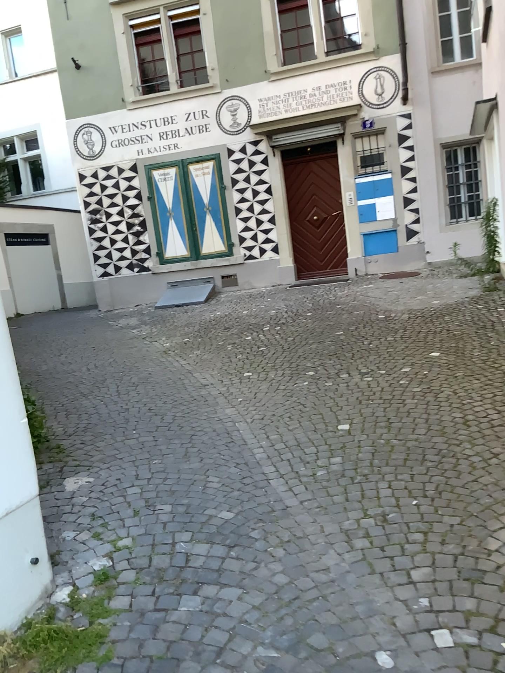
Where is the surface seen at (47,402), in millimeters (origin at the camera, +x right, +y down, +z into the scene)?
(-1725, 619, 4734)

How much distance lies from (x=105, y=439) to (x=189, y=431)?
22.1 inches

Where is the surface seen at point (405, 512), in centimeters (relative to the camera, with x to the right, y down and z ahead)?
(68, 82, 249)

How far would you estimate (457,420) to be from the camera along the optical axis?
3.33 metres

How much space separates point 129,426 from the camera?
3990 mm

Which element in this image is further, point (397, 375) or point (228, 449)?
point (397, 375)

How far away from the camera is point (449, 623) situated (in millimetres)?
1816

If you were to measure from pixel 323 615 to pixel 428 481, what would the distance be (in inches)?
40.7

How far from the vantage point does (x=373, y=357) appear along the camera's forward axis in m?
4.78

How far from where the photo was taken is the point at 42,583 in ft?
6.66

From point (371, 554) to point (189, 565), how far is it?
73 centimetres

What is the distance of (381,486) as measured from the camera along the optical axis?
9.01 ft

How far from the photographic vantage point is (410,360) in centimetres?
453

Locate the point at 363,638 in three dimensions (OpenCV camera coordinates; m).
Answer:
(0.36, 0.99, 1.78)

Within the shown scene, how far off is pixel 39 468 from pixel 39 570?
1.33 metres

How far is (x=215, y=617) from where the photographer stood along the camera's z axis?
193cm

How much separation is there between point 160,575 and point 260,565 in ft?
1.30

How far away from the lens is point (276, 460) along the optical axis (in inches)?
128

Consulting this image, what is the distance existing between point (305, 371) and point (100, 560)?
2.79 m
